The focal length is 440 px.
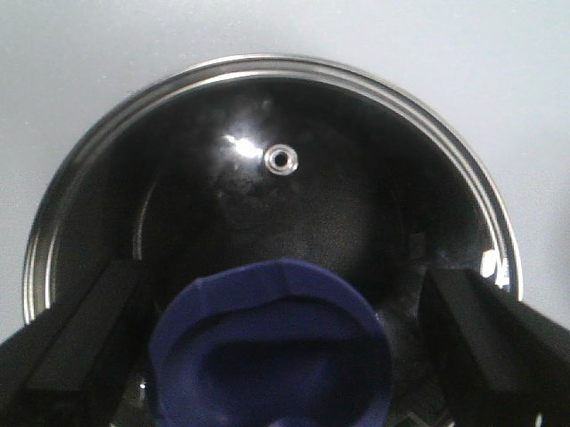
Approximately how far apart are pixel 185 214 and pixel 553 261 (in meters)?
0.208

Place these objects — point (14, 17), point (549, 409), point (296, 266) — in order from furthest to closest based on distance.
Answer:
point (14, 17)
point (296, 266)
point (549, 409)

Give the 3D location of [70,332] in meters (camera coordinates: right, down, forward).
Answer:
(-0.042, 0.027, 0.087)

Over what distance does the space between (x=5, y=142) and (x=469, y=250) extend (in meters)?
0.232

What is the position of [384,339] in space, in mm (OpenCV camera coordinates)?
(23, 34, 105)

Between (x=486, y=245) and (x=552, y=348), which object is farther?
(x=486, y=245)

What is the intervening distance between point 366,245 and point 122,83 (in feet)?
0.508

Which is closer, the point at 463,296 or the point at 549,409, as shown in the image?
the point at 549,409

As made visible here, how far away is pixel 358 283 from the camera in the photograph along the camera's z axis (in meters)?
0.236

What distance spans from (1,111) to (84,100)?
0.142 feet

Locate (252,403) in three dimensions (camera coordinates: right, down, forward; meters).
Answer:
(-0.008, 0.050, 0.107)

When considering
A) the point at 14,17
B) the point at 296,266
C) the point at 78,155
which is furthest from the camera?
the point at 14,17

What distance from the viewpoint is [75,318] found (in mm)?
91

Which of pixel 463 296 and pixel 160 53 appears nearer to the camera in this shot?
pixel 463 296

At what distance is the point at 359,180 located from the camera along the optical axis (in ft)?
0.762

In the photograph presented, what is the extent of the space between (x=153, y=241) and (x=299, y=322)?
14.3 centimetres

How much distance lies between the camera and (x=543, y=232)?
0.820ft

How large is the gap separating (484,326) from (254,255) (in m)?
0.155

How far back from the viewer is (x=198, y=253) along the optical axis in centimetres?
23.4

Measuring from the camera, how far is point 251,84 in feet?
0.474

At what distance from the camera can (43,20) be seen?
0.741 feet

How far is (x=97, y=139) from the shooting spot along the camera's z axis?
0.478 feet

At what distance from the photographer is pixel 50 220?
14.6 cm
